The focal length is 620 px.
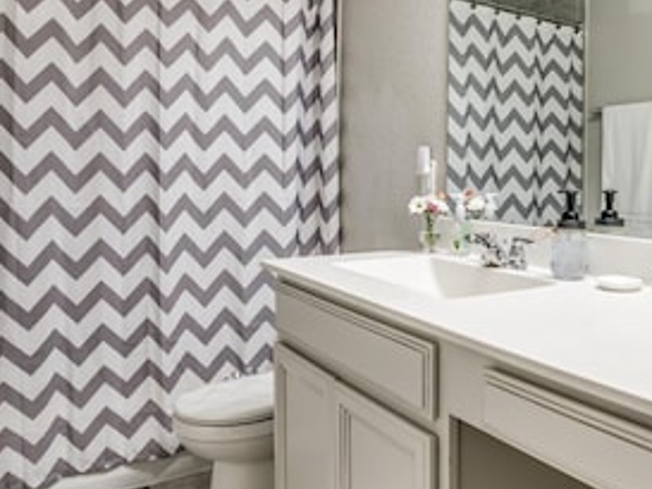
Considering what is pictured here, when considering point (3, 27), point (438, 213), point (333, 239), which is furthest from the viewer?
point (333, 239)

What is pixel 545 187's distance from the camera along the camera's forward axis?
62.4 inches

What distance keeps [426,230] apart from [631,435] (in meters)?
1.19

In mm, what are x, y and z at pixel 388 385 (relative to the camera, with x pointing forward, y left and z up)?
(1217, -127, -259)

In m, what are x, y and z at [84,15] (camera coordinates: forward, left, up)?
(2.23, 0.80, 0.79)

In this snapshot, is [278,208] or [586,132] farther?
[278,208]

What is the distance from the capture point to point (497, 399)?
0.94m

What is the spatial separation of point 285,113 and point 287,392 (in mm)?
1184

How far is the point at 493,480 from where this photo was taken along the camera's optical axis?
112 centimetres

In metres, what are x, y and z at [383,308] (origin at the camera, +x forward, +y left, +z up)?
(1.16, -0.11, -0.11)

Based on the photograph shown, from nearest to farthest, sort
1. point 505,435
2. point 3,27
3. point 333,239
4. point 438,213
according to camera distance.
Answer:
1. point 505,435
2. point 438,213
3. point 3,27
4. point 333,239

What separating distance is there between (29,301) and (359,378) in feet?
4.46

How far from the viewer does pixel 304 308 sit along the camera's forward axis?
158 cm

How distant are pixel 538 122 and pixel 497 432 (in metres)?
0.96

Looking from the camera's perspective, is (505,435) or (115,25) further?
(115,25)

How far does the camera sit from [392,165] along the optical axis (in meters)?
2.19

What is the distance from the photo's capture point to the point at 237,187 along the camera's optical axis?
2450 mm

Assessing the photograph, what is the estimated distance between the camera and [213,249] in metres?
2.45

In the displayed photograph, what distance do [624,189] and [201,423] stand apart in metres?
1.38

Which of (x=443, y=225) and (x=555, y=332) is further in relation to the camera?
(x=443, y=225)

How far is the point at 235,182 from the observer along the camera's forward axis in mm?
2446

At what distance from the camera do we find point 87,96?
2.26 metres

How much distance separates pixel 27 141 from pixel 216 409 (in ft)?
3.45
